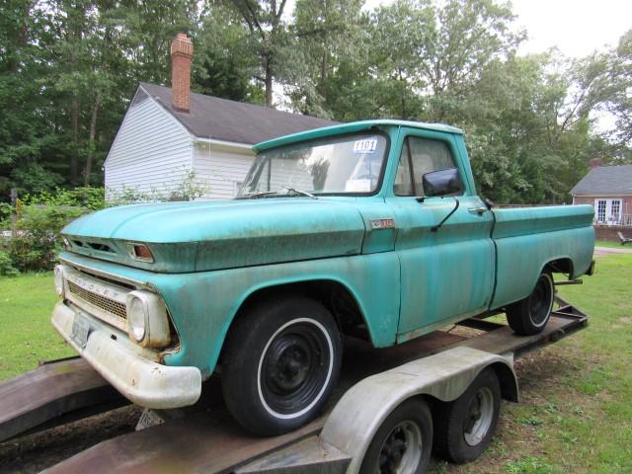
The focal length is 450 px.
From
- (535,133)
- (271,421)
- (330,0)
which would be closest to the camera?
(271,421)

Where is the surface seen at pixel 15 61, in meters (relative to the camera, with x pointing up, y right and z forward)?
(9.63, -16.52, 24.80)

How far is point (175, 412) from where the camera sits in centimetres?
253

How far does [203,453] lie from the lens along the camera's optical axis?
2102 mm

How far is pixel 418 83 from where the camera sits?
28.7 meters

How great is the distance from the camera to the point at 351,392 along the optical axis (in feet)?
7.76

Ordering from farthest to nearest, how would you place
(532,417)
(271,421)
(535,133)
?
(535,133) > (532,417) > (271,421)

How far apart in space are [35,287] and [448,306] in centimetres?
751

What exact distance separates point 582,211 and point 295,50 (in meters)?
22.7

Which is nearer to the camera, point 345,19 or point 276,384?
point 276,384

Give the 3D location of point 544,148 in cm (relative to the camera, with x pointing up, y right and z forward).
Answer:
(848, 2193, 4328)

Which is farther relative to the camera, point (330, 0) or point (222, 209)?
point (330, 0)

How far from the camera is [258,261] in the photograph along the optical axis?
2.17 m

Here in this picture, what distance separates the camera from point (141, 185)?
1759 centimetres

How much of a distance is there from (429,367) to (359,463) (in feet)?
2.68

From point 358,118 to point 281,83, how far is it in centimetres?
634

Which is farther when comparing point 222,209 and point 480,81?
point 480,81

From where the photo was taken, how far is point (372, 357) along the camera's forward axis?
368 centimetres

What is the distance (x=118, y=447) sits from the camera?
2.14 meters

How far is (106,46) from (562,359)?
2688cm

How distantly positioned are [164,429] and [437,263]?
193 centimetres

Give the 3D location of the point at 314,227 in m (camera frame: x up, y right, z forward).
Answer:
(0.05, -0.01, 2.38)

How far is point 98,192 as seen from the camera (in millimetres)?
11148
